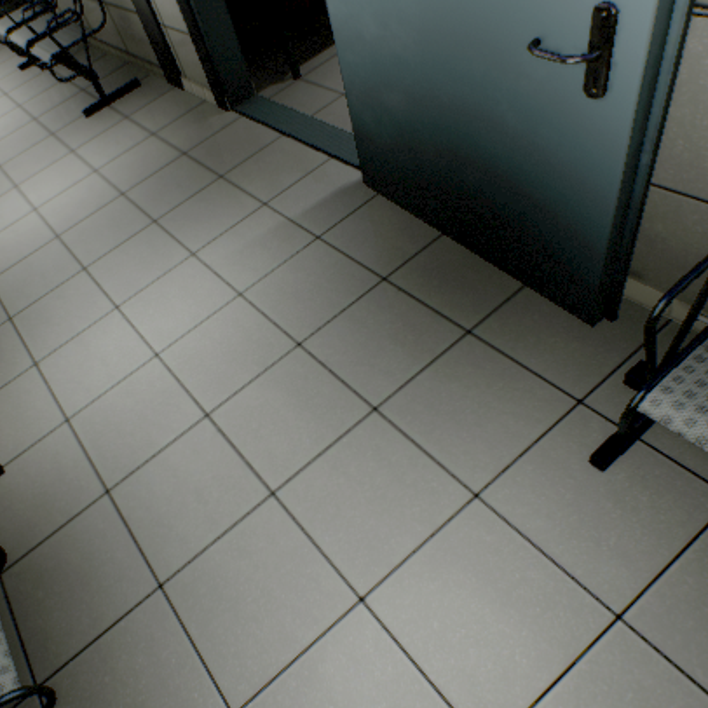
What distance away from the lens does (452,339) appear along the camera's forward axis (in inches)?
90.1

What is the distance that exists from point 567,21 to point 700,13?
31cm

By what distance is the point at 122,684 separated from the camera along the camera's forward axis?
1.64 metres

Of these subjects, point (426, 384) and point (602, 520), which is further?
point (426, 384)

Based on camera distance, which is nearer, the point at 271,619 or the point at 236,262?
the point at 271,619

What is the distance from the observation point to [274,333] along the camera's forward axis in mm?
2505

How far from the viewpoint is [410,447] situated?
6.59ft

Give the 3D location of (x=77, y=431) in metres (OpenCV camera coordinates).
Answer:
(-1.24, 0.35, 2.36)

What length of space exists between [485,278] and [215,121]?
8.22 feet

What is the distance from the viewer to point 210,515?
1976 mm

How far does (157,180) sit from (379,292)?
1.96 m

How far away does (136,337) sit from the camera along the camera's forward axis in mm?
2678

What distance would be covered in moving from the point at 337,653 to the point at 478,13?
1946 millimetres

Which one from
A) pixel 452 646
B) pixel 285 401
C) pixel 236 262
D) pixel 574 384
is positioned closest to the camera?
pixel 452 646

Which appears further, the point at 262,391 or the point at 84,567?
the point at 262,391

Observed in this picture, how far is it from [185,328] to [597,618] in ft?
6.63

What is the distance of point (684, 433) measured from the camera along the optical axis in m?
1.40

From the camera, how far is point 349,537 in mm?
1830

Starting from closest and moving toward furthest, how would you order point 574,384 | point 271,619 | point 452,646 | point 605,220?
point 452,646 < point 271,619 < point 605,220 < point 574,384

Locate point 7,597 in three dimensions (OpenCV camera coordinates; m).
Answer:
(-1.30, 0.91, 1.90)

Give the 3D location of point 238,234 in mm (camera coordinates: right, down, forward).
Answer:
(-650, -644, 3043)

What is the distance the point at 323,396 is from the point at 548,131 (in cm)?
118

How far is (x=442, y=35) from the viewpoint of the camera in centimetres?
195
